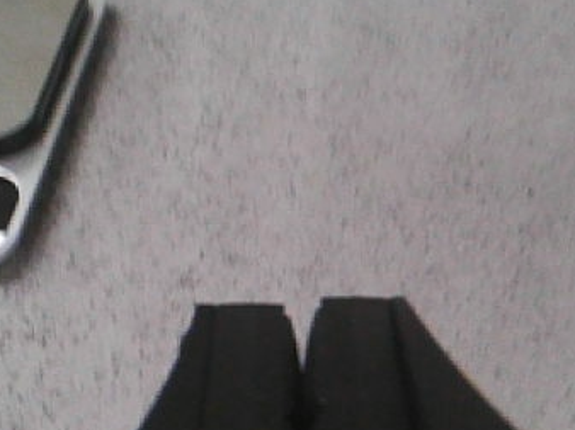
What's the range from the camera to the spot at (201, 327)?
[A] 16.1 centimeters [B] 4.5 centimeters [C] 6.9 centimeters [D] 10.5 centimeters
D
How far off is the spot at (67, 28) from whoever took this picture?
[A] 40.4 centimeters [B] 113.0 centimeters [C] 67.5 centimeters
A
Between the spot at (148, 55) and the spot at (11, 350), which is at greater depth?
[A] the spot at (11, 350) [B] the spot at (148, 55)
B
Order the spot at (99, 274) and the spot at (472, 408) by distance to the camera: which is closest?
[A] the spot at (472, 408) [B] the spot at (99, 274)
A
